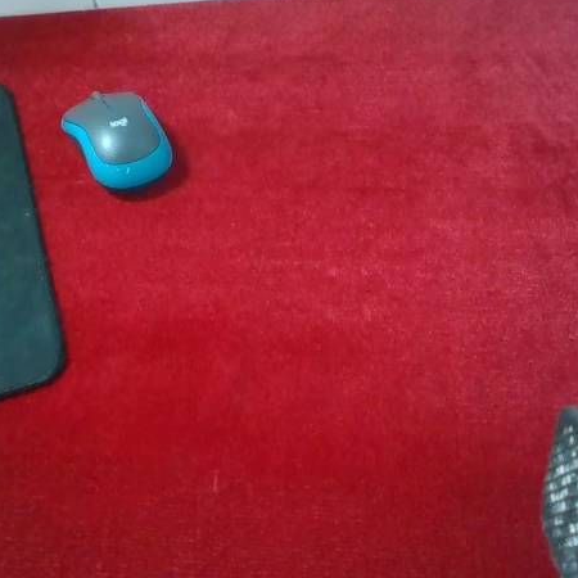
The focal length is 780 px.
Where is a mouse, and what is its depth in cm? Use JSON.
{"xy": [121, 138], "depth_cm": 45.2}
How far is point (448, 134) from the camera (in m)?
0.485
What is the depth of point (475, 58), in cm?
53.0
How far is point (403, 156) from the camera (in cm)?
47.7
